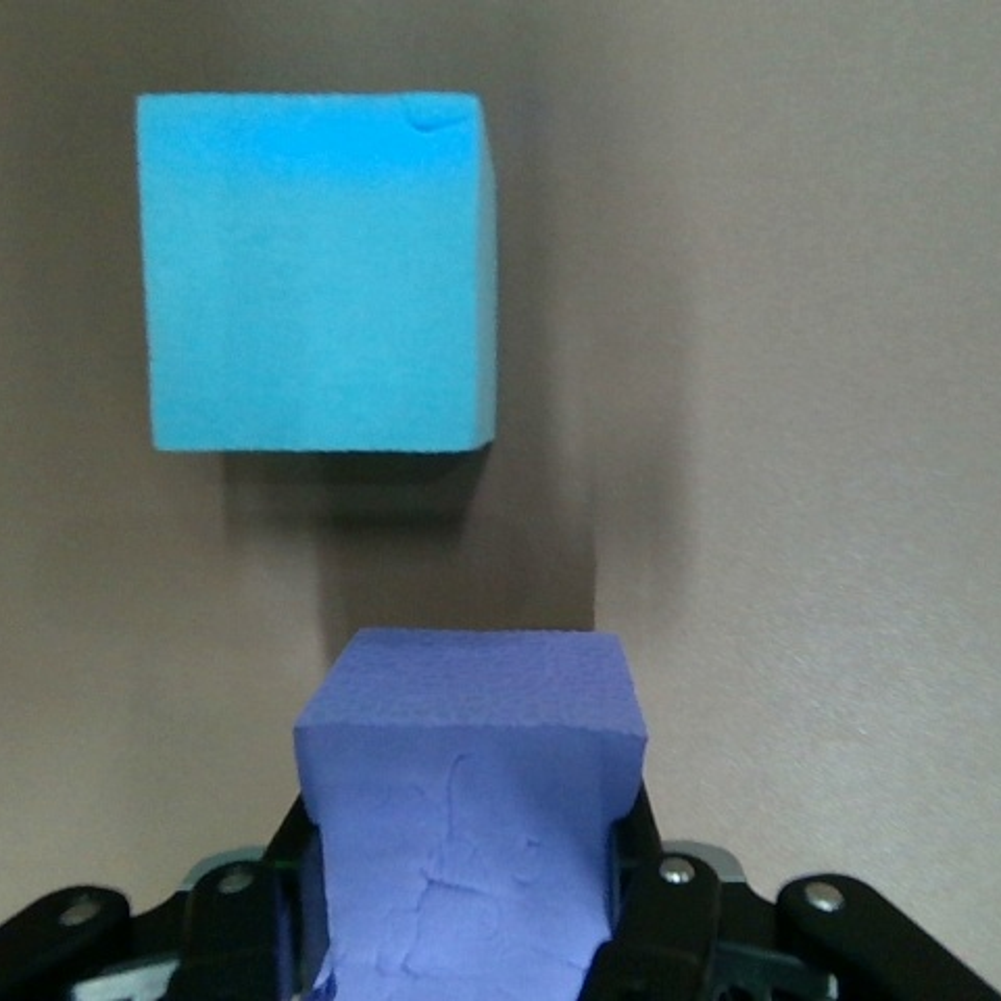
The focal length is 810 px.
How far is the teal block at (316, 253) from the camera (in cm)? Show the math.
Physical size ≈ 6.0 cm
Edge pixels: (315, 95), (318, 452)
Size in pixels = √((318 − 315)² + (452 − 95)²) = 357 px
Depth = focal length × physical size ÷ size in pixels = 810 × 6.0 ÷ 357 = 13.6 cm
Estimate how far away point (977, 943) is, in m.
0.20
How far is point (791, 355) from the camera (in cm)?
19.0
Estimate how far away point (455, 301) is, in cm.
13.8
